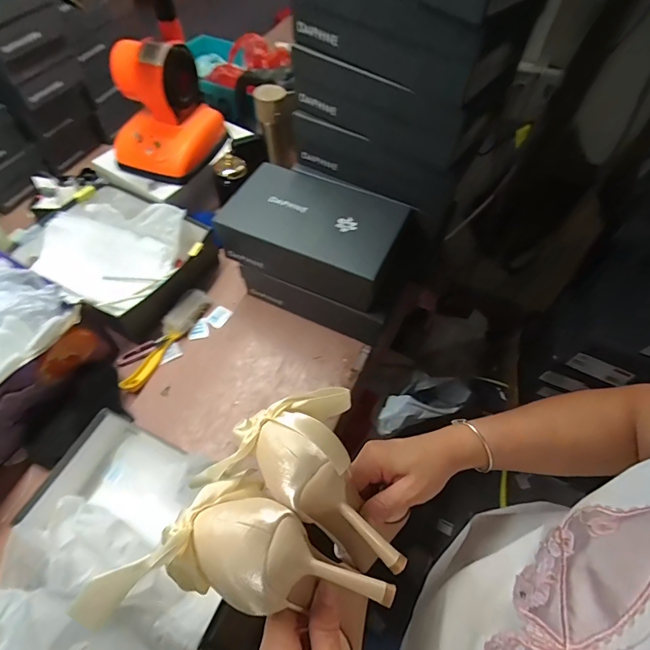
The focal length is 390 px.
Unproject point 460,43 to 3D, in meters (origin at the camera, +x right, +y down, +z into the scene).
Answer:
(0.150, -0.312, 0.427)

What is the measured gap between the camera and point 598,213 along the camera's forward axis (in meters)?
0.819

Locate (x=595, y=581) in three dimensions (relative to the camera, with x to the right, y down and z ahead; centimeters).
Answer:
(16.2, 15.4, 23.2)

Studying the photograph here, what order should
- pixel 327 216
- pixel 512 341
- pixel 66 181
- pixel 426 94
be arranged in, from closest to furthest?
pixel 426 94 → pixel 327 216 → pixel 66 181 → pixel 512 341

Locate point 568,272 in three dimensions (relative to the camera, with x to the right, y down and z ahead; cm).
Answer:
(59.8, -13.0, 94.7)

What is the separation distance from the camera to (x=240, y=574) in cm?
25.7

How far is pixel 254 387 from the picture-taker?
27.54 inches

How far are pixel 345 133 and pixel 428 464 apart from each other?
20.68 inches

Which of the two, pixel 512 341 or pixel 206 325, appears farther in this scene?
pixel 512 341

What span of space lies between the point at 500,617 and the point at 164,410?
57.4cm

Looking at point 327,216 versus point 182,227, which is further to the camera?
point 182,227

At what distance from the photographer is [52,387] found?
0.617 meters

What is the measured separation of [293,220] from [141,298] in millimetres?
362

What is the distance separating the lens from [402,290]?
29.44 inches

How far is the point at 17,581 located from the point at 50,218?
2.098ft

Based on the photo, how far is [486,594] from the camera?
32.8 centimetres

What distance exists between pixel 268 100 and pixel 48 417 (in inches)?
27.51

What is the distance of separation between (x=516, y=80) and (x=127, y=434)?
0.967 m

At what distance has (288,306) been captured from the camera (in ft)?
2.525

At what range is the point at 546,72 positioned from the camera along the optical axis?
2.234 ft

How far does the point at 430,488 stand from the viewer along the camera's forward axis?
0.341 metres

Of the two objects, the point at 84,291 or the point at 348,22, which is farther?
the point at 84,291

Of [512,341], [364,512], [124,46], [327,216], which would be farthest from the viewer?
[512,341]
